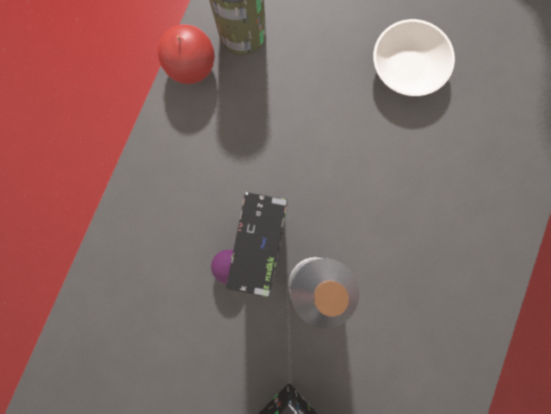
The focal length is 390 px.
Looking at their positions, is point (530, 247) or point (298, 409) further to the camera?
point (530, 247)

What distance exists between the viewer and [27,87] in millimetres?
1210

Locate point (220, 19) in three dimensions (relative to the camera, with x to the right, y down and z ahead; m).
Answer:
(-0.066, -0.226, 0.473)

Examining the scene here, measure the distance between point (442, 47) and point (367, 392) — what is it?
1.515 feet

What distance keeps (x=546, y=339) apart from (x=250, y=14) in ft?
3.867

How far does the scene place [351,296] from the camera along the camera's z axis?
14.77 inches

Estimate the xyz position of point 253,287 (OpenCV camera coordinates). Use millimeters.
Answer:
(-19, 68, 331)

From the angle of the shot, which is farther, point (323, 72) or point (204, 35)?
point (323, 72)

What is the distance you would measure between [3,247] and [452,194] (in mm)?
1218

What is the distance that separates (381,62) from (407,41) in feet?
0.161

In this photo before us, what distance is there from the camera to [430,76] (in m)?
0.534

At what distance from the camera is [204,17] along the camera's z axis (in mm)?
556

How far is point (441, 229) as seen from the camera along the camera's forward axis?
1.692 ft

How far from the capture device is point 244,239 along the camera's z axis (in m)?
0.336

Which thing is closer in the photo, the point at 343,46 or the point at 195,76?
the point at 195,76

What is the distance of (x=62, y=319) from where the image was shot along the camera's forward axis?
20.00 inches

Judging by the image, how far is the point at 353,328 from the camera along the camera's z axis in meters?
0.502
